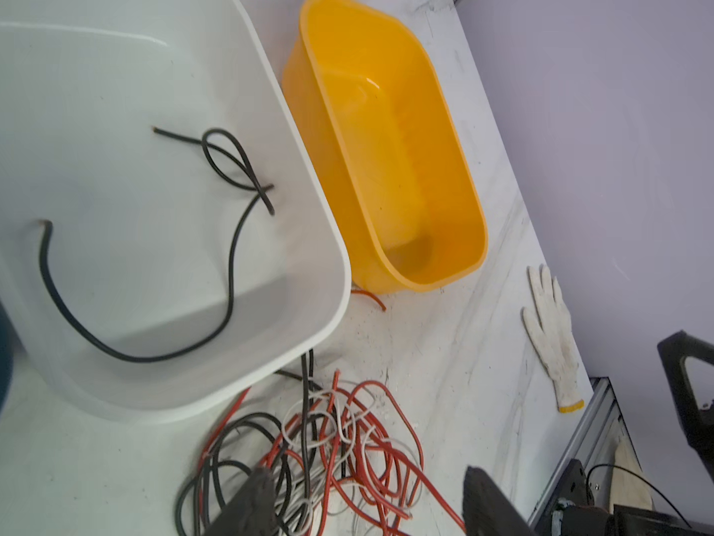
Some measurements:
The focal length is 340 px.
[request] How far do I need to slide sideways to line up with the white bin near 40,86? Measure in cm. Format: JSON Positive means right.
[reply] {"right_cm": -19.1}
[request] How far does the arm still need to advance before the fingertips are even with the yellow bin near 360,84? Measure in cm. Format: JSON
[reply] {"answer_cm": 36.6}
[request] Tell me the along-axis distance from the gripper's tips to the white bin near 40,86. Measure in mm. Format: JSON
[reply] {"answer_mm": 167}
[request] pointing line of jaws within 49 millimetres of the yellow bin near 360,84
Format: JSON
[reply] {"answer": false}
